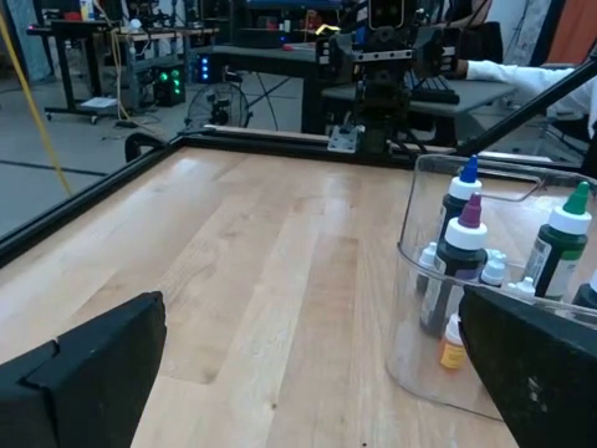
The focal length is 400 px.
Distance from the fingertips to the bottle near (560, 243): 304 mm.
